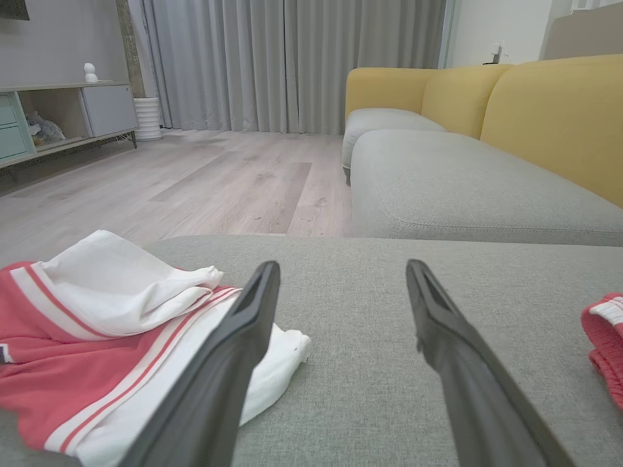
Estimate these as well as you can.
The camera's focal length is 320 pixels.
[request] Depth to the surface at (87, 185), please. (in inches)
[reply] 73.0 inches.
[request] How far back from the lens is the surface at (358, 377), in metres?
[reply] 0.210 metres.
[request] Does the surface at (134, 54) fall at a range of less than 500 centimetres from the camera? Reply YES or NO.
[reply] YES.
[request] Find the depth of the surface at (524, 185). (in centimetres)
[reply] 66.4 centimetres.
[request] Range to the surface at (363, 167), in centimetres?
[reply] 106.6 centimetres.
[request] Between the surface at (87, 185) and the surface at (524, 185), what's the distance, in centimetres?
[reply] 209.0 centimetres.
